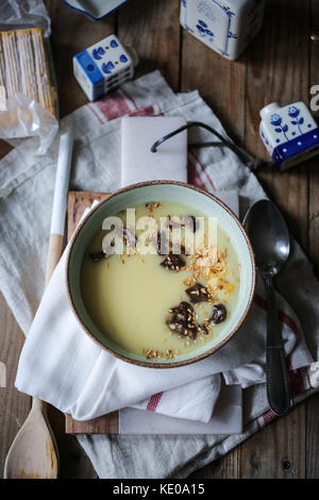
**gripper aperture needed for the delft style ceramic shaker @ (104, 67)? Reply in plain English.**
Roughly 4.4 centimeters.

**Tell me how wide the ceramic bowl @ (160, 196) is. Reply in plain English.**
About 15.3 centimeters across.

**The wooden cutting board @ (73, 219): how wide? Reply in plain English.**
roughly 15.8 centimeters

